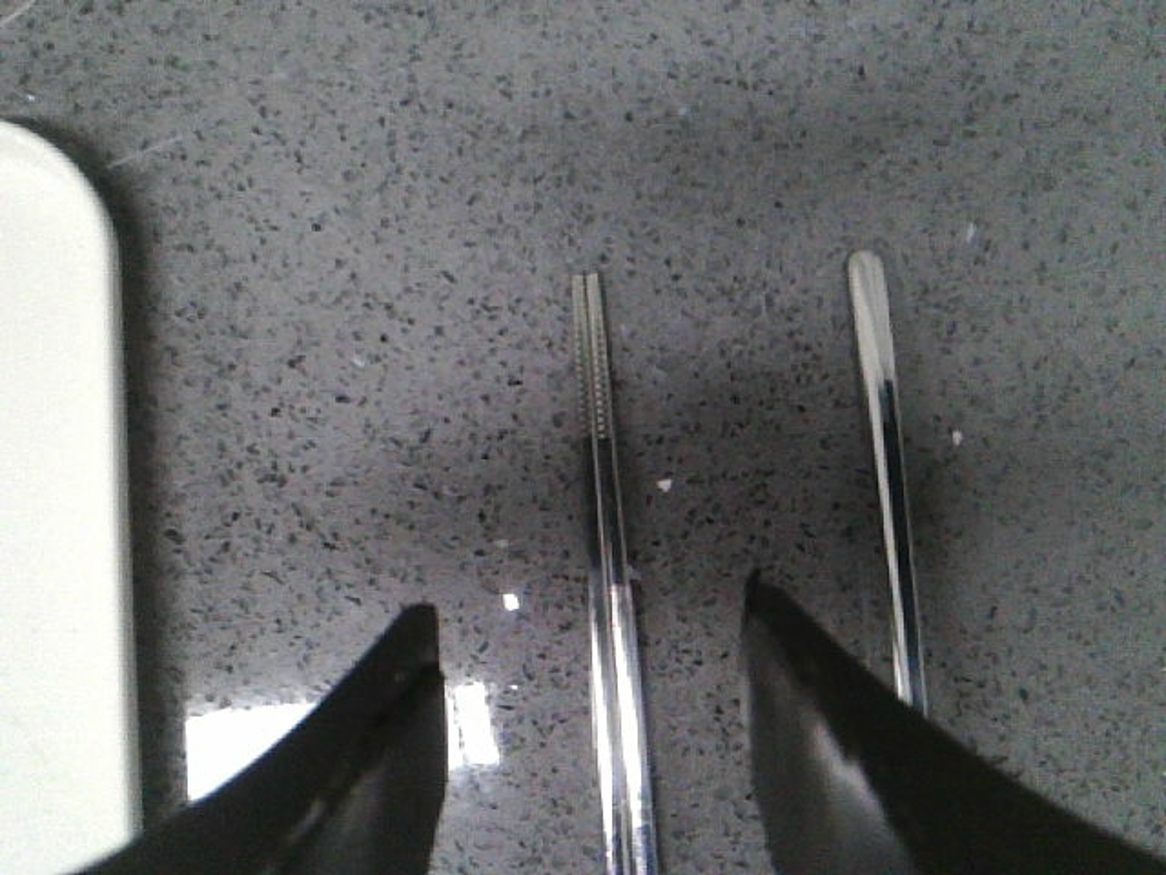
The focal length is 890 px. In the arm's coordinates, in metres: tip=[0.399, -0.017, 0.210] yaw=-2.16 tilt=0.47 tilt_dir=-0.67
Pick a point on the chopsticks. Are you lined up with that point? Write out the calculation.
Chopsticks: pixel (613, 602)
Spot straight below the gripper: (581, 594)
Offset right in the picture ≈ 0.007 m
Offset up in the picture ≈ -0.001 m
Picture right, in the arm's axes = (cos(yaw), sin(yaw)) = (cos(-2.16), sin(-2.16)) = (-0.556, -0.831)
Picture up, in the arm's axes = (-sin(yaw), cos(yaw)) = (0.831, -0.556)
Move = offset right × picture right + offset up × picture up = 0.007 × (-0.556, -0.831) + (-0.001) × (0.831, -0.556) = (-0.005, -0.005) m
Goal = tip + move = (0.399, -0.017) + (-0.005, -0.005) = (0.394, -0.022) m
Length of the move = √((-0.005)² + (-0.005)²) = 0.007 m
Lined up (within 0.02 m)? 0.007 < 0.02, so yes
